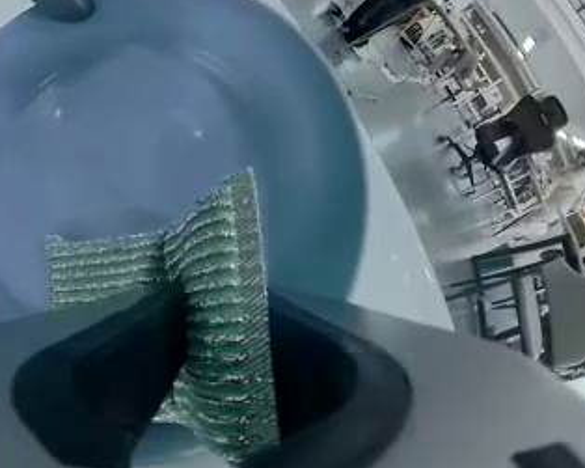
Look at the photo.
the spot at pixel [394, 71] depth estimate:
243.6 centimeters.
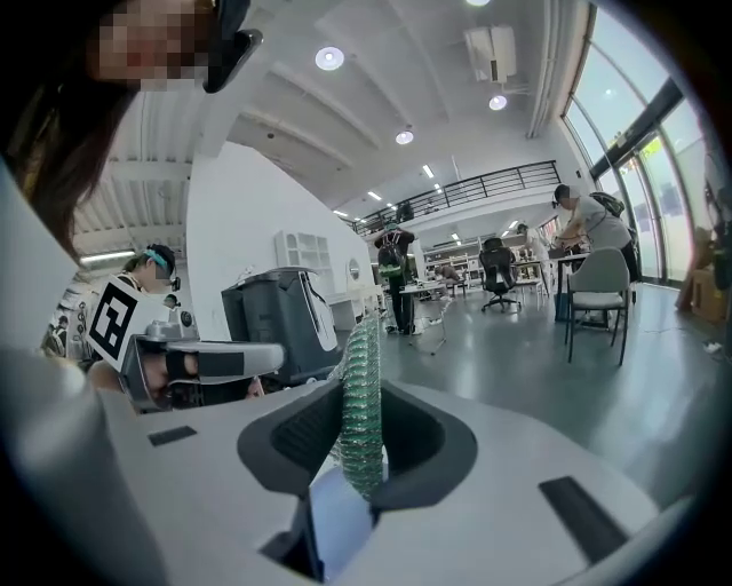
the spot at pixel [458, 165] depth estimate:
461.9 centimeters.
